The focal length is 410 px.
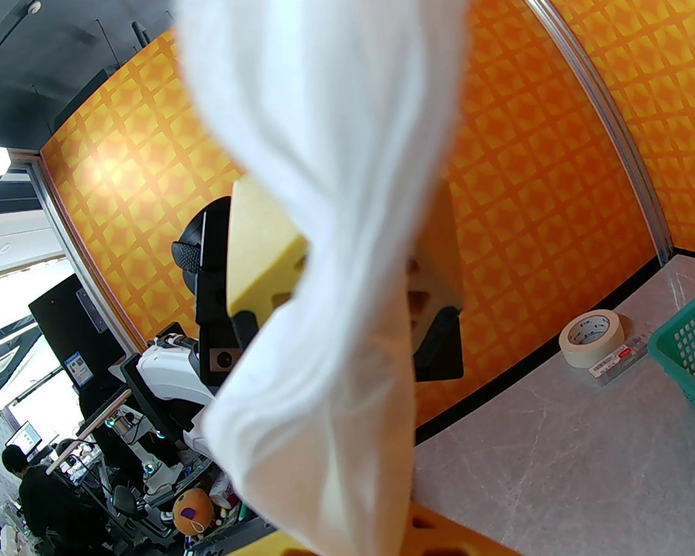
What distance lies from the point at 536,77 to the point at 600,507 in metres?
0.720

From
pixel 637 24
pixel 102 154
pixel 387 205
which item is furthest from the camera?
pixel 102 154

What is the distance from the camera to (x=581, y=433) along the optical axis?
465 millimetres

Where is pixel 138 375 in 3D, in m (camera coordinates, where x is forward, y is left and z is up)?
(0.406, 0.236, -0.105)

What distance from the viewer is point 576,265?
710 mm

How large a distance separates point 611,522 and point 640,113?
68.8 centimetres

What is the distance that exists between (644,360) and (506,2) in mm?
701

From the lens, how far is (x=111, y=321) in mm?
668

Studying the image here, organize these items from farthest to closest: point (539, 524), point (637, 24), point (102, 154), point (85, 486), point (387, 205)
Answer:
point (85, 486), point (102, 154), point (637, 24), point (539, 524), point (387, 205)

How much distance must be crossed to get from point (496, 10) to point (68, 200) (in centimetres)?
91.6

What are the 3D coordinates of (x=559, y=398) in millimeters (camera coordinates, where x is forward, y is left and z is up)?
(562, -332, -186)

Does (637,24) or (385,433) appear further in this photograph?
(637,24)

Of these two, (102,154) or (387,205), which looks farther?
(102,154)

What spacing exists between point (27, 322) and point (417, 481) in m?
4.259

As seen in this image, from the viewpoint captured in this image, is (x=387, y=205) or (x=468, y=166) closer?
(x=387, y=205)

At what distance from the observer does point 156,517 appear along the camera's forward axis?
1.496 m

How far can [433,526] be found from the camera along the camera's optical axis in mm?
71

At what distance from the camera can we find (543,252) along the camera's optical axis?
0.706 metres

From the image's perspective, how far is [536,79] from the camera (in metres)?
0.650

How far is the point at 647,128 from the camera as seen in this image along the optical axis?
1.877ft

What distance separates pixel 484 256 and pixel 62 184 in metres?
0.837

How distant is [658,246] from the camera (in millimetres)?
683

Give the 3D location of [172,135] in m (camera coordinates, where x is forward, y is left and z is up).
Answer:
(0.656, 0.318, 0.260)
